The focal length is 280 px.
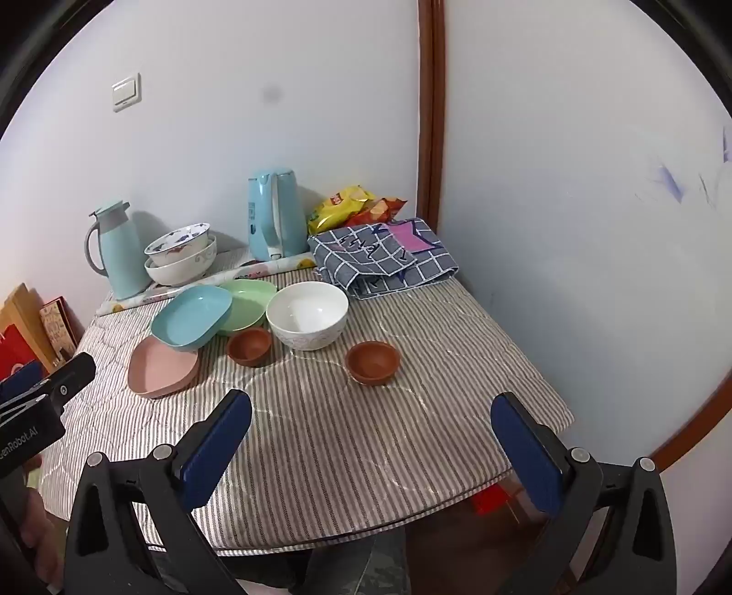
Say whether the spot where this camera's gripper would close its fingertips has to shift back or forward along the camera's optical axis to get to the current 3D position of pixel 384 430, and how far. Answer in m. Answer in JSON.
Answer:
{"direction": "forward", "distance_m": 0.186}

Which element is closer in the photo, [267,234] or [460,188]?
[267,234]

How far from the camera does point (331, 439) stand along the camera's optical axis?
304 millimetres

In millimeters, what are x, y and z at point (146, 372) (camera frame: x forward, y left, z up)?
(355, 379, -101)

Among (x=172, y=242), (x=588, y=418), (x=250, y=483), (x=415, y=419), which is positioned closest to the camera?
(x=250, y=483)

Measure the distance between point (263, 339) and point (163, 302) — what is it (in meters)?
0.326

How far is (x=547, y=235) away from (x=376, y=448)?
0.452 m

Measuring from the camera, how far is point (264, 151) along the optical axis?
0.585m

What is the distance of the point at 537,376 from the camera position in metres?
0.373

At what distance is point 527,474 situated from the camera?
72mm

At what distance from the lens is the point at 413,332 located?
1.468 feet

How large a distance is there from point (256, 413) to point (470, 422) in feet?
0.892

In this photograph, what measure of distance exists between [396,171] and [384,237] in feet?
0.958

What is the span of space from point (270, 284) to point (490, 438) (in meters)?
0.441

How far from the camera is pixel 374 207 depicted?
618 mm

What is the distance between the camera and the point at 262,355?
1.218ft

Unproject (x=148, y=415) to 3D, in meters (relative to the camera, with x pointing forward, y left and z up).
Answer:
(0.295, 0.325, -0.151)

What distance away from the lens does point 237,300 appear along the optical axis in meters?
0.505

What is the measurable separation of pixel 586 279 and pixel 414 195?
56.9cm

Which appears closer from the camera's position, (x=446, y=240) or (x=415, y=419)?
(x=415, y=419)

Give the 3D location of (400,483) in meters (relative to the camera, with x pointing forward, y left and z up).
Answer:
(0.263, -0.031, -0.184)

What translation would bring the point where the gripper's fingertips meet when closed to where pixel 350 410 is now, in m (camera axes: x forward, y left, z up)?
(0.206, 0.028, -0.085)

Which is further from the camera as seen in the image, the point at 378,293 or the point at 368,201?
the point at 368,201

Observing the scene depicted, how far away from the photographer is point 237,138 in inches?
21.23

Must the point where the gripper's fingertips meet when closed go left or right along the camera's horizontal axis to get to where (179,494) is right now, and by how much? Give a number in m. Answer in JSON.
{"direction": "left", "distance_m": 0.053}

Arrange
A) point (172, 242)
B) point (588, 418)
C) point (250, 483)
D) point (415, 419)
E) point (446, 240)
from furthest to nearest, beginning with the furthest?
point (446, 240)
point (172, 242)
point (588, 418)
point (415, 419)
point (250, 483)

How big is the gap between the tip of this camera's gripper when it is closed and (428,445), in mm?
216
